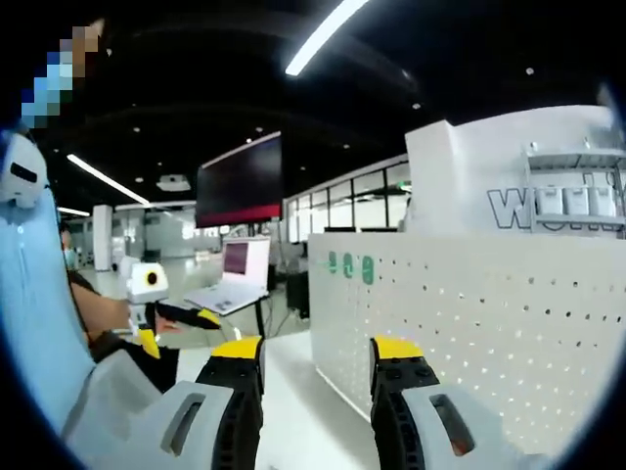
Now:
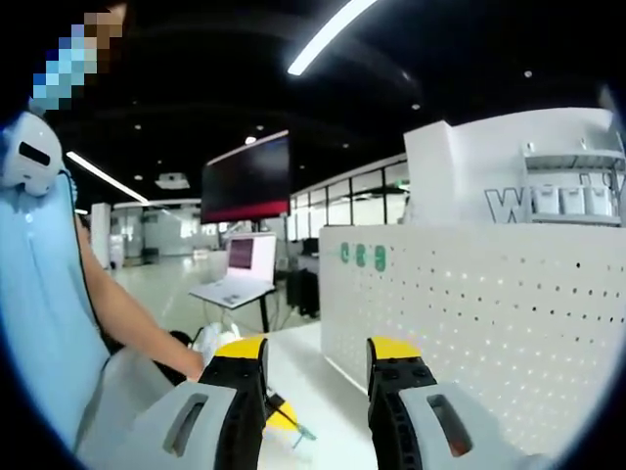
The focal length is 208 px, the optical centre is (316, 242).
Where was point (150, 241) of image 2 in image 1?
[151, 243]
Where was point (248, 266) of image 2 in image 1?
[243, 272]
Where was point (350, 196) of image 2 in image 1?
[352, 197]
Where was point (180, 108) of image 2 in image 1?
[179, 110]
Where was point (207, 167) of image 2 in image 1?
[201, 171]
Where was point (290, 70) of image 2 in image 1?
[287, 70]
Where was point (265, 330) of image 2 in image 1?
[261, 333]
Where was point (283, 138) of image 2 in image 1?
[275, 140]
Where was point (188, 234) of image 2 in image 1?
[190, 236]
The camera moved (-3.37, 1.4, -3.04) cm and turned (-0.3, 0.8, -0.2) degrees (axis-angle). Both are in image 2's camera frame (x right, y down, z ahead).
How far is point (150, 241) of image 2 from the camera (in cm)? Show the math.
In image 1: (151, 243)
Lens distortion: too large to triangulate
Depth ≈ 419.2 cm
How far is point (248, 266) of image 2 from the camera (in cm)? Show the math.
In image 1: (243, 272)
Lens distortion: small
Without the rotation = (243, 272) rotated by (0.3, -0.8, 0.2) degrees = (240, 271)
Parallax in x = 240 - 248 = -8 px, too small to triangulate
Depth ≈ 95.2 cm
